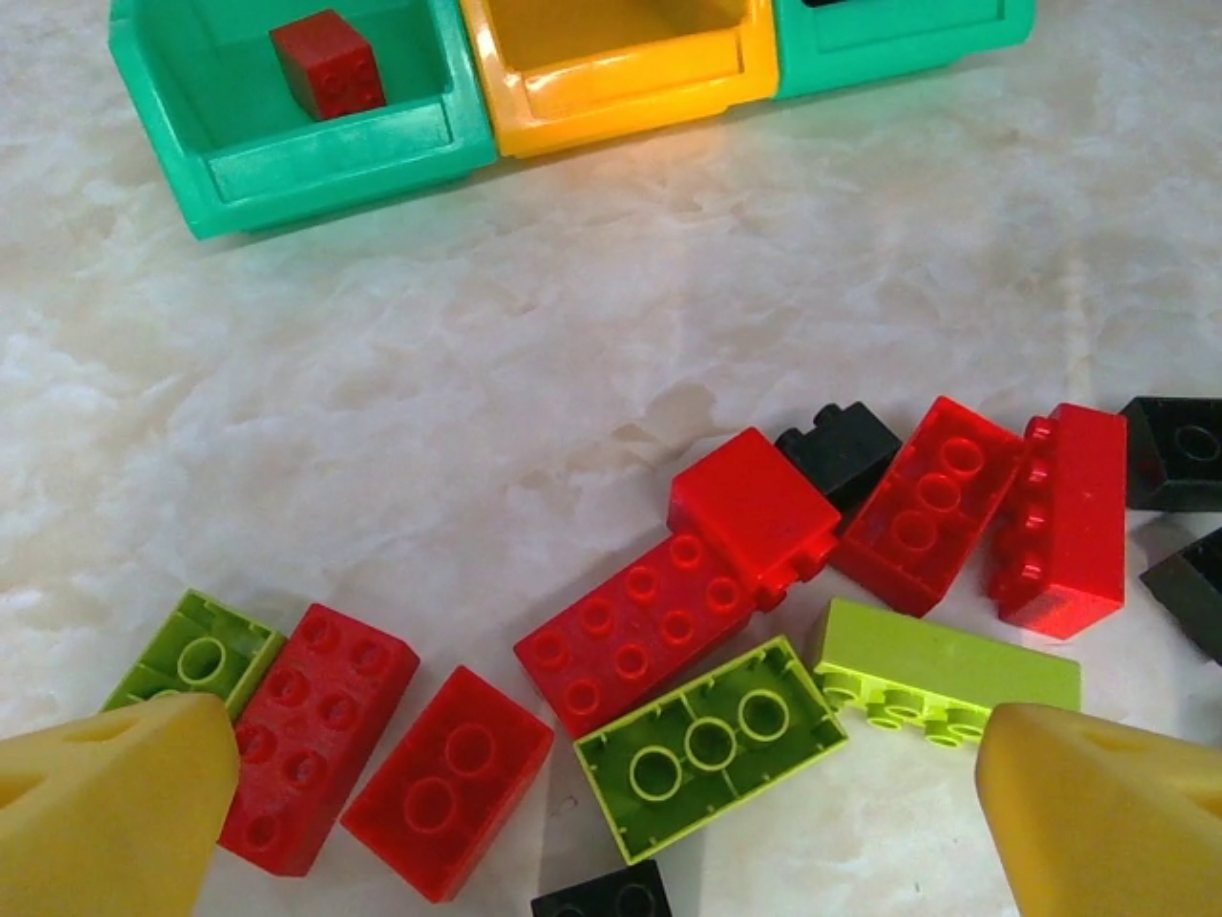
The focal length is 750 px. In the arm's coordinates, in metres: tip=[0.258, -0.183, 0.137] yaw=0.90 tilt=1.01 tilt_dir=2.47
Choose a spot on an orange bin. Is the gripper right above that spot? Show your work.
Orange bin: pixel (575, 71)
Where the gripper would land: (597, 837)
Error right in the picture ~ -0.011 m
Error up in the picture ~ 0.267 m
Picture right, in the arm's axes = (cos(yaw), sin(yaw)) = (cos(0.90), sin(0.90)) = (0.622, 0.783)
Picture up, in the arm's axes = (-sin(yaw), cos(yaw)) = (-0.783, 0.622)
Move = error right * picture right + error up * picture up = -0.011 * (0.622, 0.783) + 0.267 * (-0.783, 0.622) = (-0.216, 0.157) m
Target = tip + move = (0.258, -0.183) + (-0.216, 0.157) = (0.042, -0.026) m
Distance to move = sqrt((-0.216)**2 + 0.157**2) = 0.267 m
Lined up (within 0.02 m)? 0.267 >= 0.02, so no
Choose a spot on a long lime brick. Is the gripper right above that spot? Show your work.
Long lime brick: pixel (690, 755)
Where the gripper would land: (597, 837)
Error right in the picture ~ 0.023 m
Error up in the picture ~ 0.017 m
Picture right, in the arm's axes = (cos(yaw), sin(yaw)) = (cos(0.90), sin(0.90)) = (0.622, 0.783)
Picture up, in the arm's axes = (-sin(yaw), cos(yaw)) = (-0.783, 0.622)
Move = error right * picture right + error up * picture up = 0.023 * (0.622, 0.783) + 0.017 * (-0.783, 0.622) = (0.001, 0.029) m
Target = tip + move = (0.258, -0.183) + (0.001, 0.029) = (0.259, -0.154) m
Distance to move = sqrt(0.001**2 + 0.029**2) = 0.029 m
Lined up (within 0.02 m)? 0.029 >= 0.02, so no
